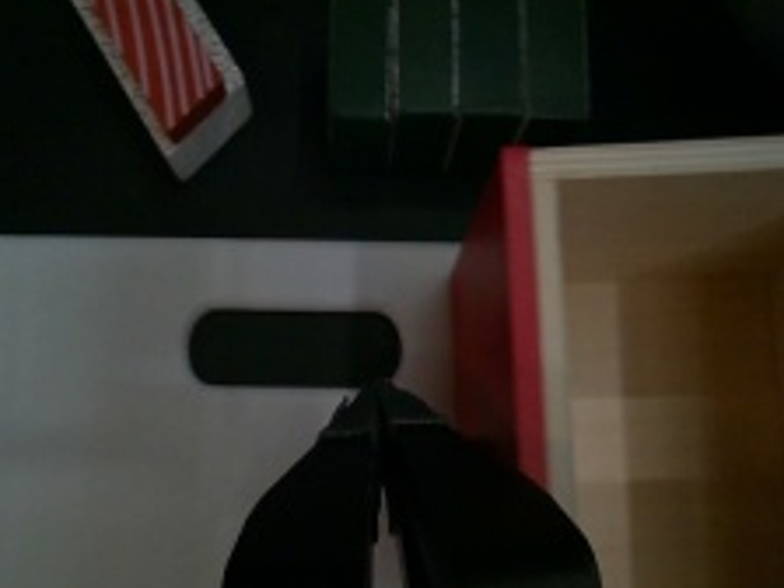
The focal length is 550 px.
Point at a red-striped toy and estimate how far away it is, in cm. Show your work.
Location: (148, 33)
Opposite edges: (105, 56), (194, 1)
Apparent size = √((194 − 105)² + (56 − 1)²) = 105 px
Physical size ≈ 3.8 cm
Depth = focal length × physical size ÷ apparent size = 550 × 3.8 ÷ 105 = 19.9 cm
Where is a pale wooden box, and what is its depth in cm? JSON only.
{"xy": [656, 355], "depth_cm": 21.3}
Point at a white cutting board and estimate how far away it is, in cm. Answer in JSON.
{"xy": [113, 495], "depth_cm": 21.7}
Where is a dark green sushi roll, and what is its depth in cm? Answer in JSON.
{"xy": [446, 57], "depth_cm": 18.9}
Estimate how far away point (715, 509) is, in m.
0.207
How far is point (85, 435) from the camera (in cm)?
21.9
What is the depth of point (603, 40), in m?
0.232
